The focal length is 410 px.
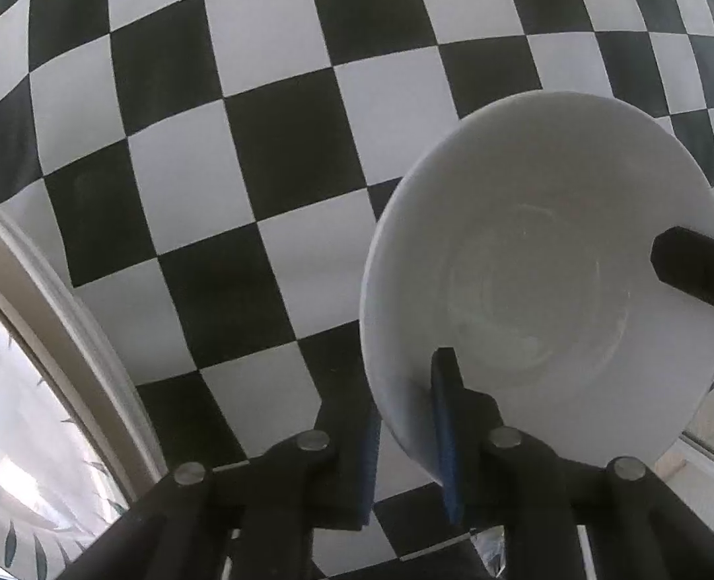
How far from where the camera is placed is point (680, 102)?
0.127m

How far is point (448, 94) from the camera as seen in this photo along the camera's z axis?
118 mm

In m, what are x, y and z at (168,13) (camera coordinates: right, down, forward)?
(-0.065, -0.087, 0.100)

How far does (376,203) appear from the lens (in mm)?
126

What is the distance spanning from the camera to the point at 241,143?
11.6 cm

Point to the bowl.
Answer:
(539,283)

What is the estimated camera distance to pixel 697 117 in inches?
5.12

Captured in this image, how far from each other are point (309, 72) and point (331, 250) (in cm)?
5.6

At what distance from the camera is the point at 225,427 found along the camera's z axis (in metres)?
0.139

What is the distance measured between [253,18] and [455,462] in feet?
0.432

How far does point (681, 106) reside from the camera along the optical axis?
128 millimetres

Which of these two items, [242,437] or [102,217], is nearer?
[102,217]

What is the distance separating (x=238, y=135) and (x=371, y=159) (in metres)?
0.042

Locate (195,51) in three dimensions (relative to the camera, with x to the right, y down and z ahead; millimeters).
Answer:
(-54, -73, 106)

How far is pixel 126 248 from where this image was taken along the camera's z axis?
12.0 centimetres

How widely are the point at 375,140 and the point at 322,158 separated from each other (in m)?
0.017
